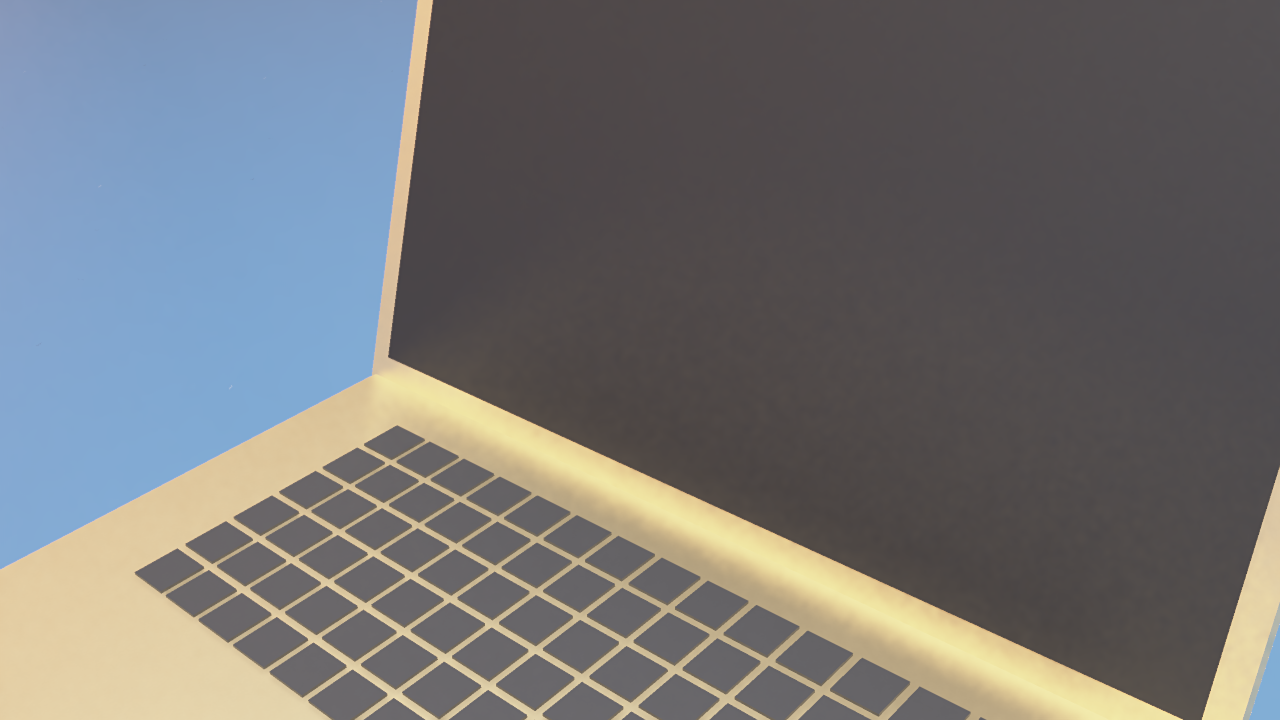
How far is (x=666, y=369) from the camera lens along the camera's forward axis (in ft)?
1.477

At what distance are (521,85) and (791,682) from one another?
230 mm

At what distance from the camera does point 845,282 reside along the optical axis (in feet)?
1.321

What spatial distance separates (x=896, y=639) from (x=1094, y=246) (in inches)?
4.99

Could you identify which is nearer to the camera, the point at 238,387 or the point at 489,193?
the point at 489,193

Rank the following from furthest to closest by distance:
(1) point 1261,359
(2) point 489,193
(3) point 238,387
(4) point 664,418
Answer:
(3) point 238,387 > (2) point 489,193 > (4) point 664,418 > (1) point 1261,359

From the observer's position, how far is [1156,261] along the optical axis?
34.3 cm

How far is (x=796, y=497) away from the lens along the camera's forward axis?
0.421 metres

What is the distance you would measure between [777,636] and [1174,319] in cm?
14.3

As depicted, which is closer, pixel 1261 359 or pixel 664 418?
pixel 1261 359

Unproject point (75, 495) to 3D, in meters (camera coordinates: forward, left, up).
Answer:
(0.507, 0.212, -0.051)

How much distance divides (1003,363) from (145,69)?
79.8 centimetres

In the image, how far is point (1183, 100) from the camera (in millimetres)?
335

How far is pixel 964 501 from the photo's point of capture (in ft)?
1.259

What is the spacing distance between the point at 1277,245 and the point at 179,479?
36.8 centimetres

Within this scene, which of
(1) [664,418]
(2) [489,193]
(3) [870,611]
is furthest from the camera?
(2) [489,193]

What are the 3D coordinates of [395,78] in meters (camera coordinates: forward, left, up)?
(0.933, 0.169, 0.195)

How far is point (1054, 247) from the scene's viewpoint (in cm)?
36.0

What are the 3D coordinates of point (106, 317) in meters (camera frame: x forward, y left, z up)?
(0.636, 0.252, 0.020)

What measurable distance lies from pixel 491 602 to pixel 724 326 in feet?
0.373

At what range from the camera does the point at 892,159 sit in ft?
1.275

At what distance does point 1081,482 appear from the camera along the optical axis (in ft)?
1.184
